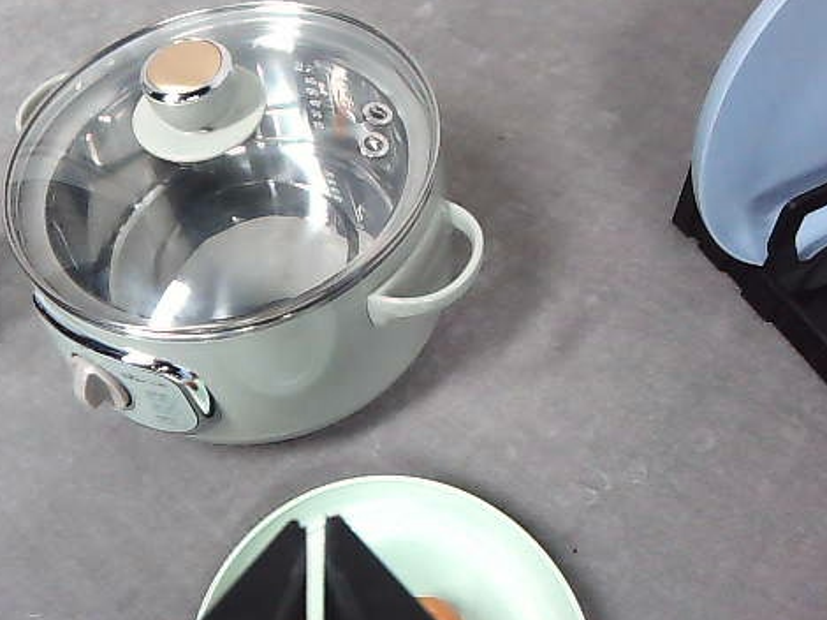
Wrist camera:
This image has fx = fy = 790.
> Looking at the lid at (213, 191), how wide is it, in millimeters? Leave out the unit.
240
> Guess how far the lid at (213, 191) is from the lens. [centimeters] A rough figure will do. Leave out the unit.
55
